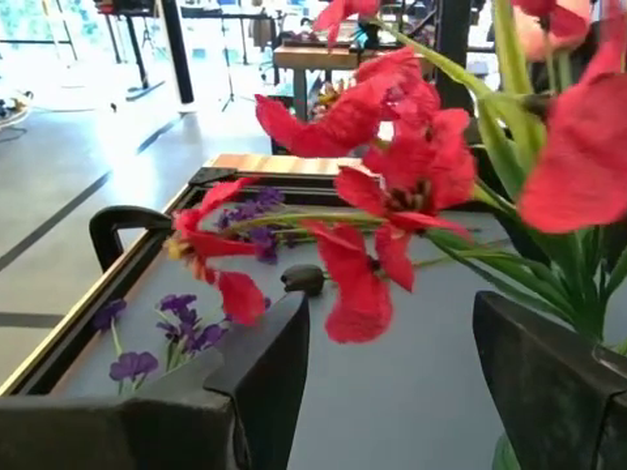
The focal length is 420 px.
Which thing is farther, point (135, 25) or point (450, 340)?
point (135, 25)

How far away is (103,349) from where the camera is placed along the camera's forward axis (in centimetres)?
41.4

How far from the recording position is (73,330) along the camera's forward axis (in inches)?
16.29

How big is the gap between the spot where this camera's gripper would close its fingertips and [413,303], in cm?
35.9

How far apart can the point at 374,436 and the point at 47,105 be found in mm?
4445

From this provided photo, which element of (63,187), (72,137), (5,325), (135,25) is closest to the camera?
(5,325)

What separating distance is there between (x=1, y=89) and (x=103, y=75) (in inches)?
31.20

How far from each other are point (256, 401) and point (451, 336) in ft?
1.240

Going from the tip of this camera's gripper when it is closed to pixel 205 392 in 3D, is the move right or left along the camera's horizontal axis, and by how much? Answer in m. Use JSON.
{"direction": "left", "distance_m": 0.035}

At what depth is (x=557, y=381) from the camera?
6.6 cm

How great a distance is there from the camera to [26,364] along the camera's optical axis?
0.386m

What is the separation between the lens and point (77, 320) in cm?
43.0

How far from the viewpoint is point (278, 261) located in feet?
1.725

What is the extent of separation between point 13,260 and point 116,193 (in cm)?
66.2

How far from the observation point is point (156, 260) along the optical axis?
536 mm

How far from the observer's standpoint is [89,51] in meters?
4.030

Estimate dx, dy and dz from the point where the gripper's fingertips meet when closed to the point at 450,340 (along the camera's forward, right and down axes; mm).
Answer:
(296, 114, 83)

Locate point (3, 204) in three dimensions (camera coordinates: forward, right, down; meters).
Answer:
(2.496, -1.709, -0.169)

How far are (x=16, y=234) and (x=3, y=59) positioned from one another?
101.54 inches

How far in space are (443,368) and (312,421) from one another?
0.418 feet

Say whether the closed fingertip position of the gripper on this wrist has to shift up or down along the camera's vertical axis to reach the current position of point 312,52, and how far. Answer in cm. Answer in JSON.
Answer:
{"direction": "up", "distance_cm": 80.0}

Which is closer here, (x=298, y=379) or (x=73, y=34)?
(x=298, y=379)

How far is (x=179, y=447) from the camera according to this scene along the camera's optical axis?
45mm

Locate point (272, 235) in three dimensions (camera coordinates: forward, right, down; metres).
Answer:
(0.537, -0.050, 0.001)

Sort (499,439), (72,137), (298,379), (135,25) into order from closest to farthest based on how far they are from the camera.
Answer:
(298,379)
(499,439)
(72,137)
(135,25)

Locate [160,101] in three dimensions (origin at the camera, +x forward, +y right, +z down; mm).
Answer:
(4026, -1395, -1229)
